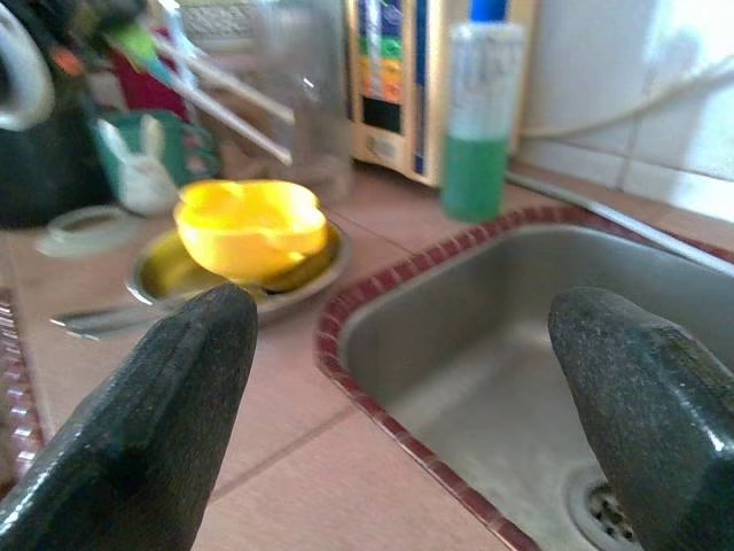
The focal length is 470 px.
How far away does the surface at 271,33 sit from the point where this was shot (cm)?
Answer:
42.0 cm.
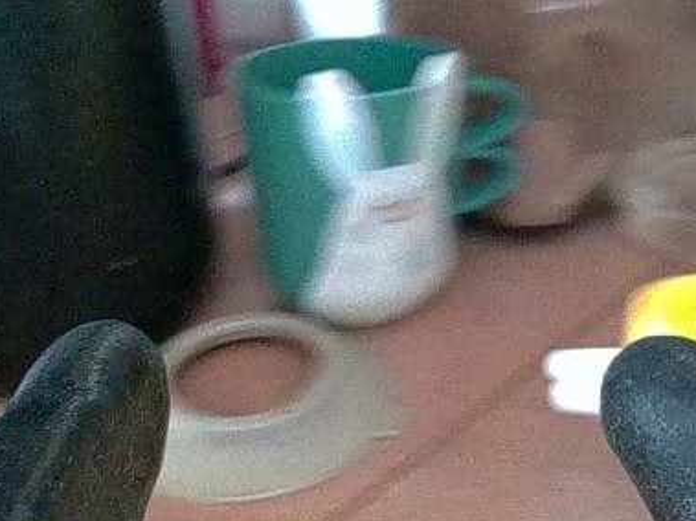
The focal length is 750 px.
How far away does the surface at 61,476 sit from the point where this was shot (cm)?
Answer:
6.5 cm.
